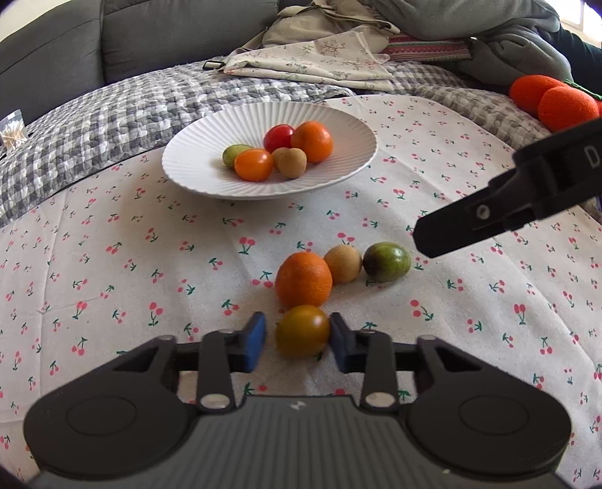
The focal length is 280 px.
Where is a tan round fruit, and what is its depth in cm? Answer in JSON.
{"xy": [342, 263], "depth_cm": 17.5}
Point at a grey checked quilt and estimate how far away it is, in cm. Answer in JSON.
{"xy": [112, 112], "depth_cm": 31.7}
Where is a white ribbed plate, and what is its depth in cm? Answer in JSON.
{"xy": [338, 124], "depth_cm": 29.4}
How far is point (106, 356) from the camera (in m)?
0.150
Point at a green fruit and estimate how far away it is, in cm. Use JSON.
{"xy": [386, 262], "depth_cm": 17.4}
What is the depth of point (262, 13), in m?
0.615
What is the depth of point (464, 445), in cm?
4.0
